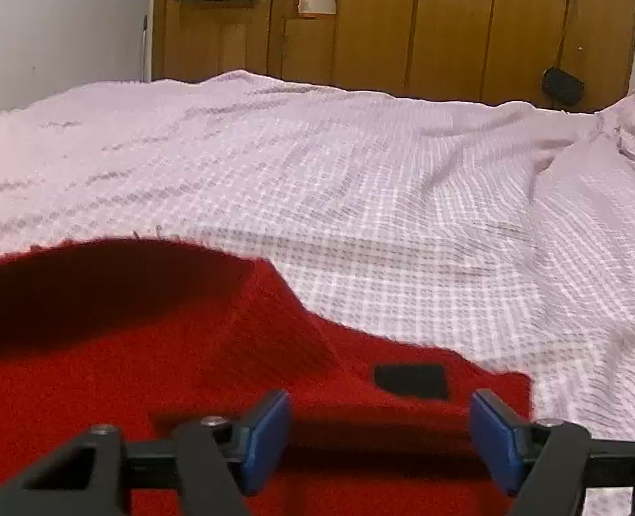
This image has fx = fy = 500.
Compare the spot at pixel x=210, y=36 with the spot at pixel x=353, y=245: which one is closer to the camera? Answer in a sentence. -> Of the spot at pixel x=210, y=36 and the spot at pixel x=353, y=245, the camera is closer to the spot at pixel x=353, y=245.
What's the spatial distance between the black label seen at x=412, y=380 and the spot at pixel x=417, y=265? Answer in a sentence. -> The distance separating the black label seen at x=412, y=380 and the spot at pixel x=417, y=265 is roughly 6.2in.
